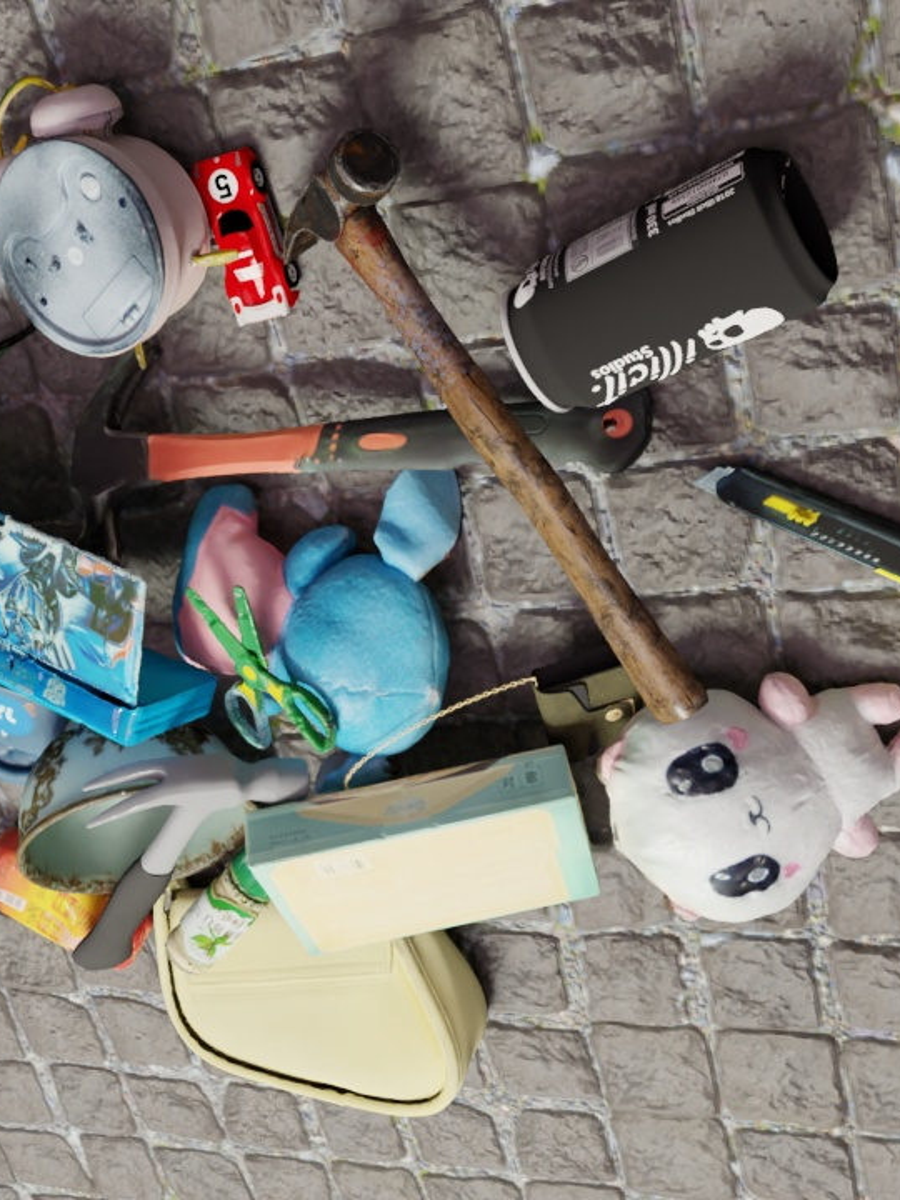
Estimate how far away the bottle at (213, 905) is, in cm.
103.4
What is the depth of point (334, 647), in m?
0.867
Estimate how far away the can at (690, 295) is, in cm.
74.3
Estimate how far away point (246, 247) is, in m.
0.827
